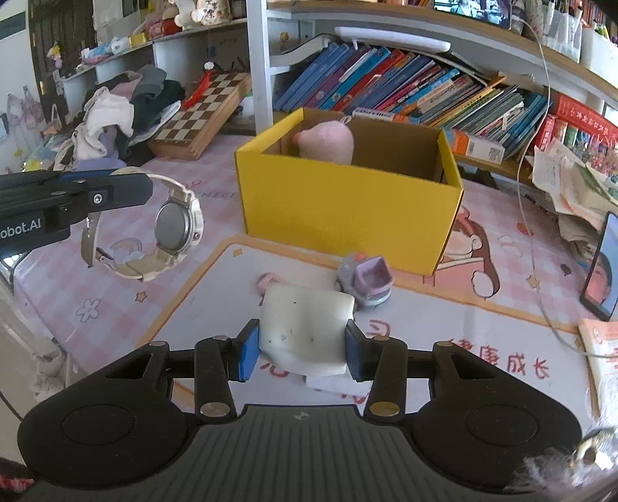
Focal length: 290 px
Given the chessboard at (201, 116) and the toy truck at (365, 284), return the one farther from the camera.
the chessboard
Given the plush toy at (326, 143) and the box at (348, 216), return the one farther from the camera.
the plush toy
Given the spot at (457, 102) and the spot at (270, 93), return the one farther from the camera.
the spot at (270, 93)
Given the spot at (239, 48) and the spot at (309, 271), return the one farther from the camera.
the spot at (239, 48)
